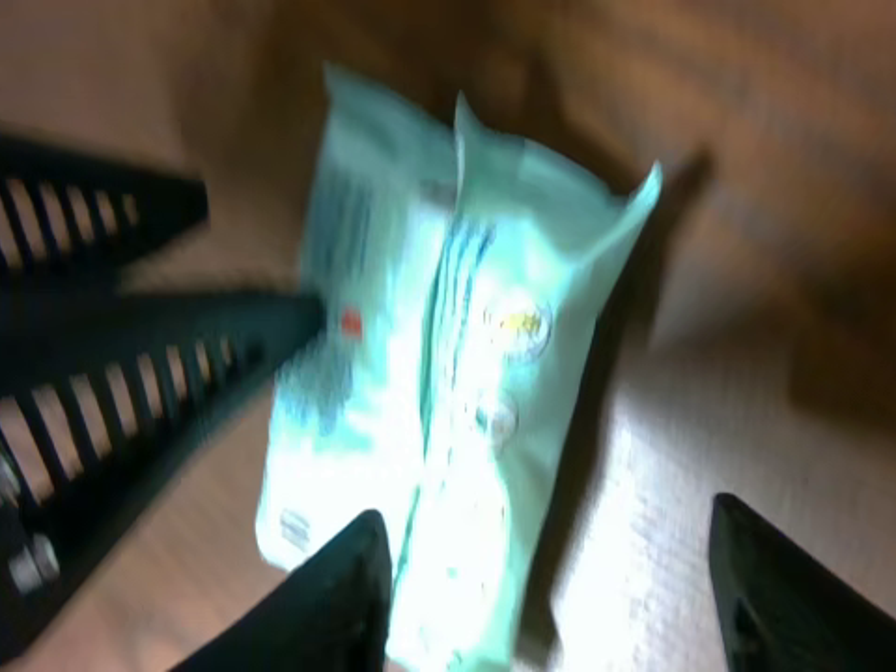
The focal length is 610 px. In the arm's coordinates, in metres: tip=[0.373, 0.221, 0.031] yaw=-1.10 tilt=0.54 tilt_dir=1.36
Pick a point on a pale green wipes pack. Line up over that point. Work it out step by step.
Pale green wipes pack: at (542, 236)
Spot straight below the gripper: (616, 475)
Gap right in the picture ~ -0.006 m
Gap up in the picture ~ 0.050 m
Picture right, in the arm's axes = (cos(yaw), sin(yaw)) = (cos(-1.10), sin(-1.10)) = (0.454, -0.891)
Picture up, in the arm's axes = (-sin(yaw), cos(yaw)) = (0.891, 0.454)
Move = gap right * picture right + gap up * picture up = -0.006 * (0.454, -0.891) + 0.050 * (0.891, 0.454) = (0.042, 0.028) m
New position = tip + move = (0.373, 0.221) + (0.042, 0.028) = (0.415, 0.249) m
Length of the move = sqrt(0.042**2 + 0.028**2) = 0.050 m
Lined up before moving (within 0.02 m)? 0.050 >= 0.02, so no
